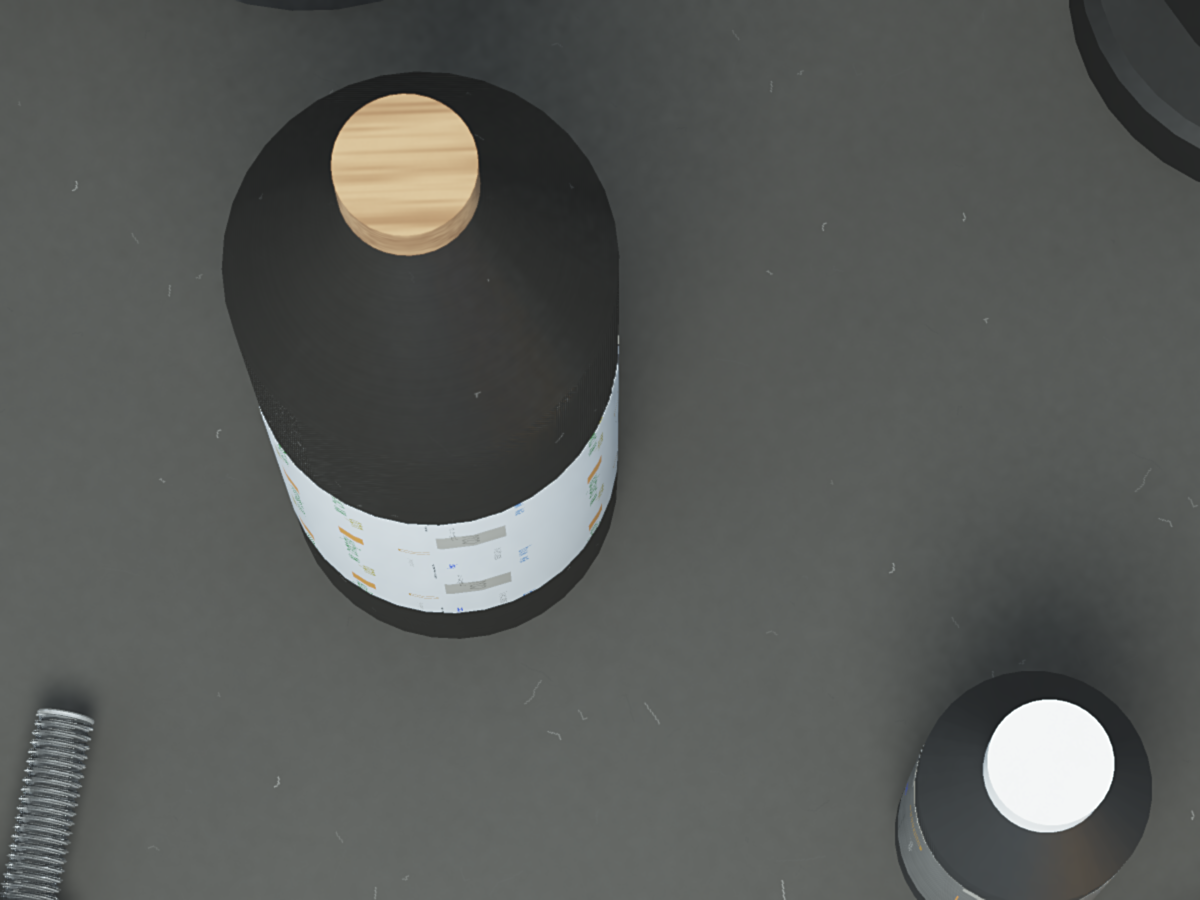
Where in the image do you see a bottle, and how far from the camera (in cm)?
(1024, 794), 107.2 cm

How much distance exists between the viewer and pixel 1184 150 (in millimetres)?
1221

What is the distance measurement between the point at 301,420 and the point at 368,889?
0.243m

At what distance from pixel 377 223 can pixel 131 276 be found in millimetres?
330

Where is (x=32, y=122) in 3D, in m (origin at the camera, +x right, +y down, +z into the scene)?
(-0.157, -0.091, 1.247)

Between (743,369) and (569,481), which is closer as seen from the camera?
(569,481)

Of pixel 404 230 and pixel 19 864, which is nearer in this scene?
pixel 404 230

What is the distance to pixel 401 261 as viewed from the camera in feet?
3.075

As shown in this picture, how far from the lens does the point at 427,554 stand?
110.0 cm

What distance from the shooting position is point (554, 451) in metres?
1.036

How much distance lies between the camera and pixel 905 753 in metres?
1.209

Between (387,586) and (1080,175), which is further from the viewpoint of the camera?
(1080,175)

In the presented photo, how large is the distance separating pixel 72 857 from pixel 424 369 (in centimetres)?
28.7

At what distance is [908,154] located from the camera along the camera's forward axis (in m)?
1.244

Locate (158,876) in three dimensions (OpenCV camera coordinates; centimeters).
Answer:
(-11.8, 11.4, 120.2)

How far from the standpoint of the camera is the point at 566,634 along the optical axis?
1.216m

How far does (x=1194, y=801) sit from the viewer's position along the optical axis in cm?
120.6

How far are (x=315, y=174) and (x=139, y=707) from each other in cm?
28.9
